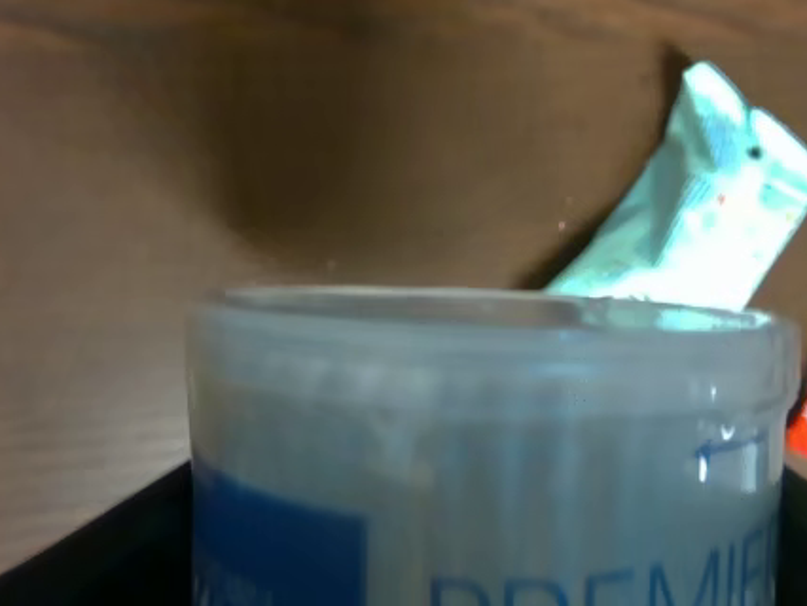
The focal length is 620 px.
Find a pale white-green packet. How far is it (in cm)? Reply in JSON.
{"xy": [701, 226], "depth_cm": 23.7}
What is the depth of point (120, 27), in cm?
20.7
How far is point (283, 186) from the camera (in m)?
0.23
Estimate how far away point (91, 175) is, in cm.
20.6
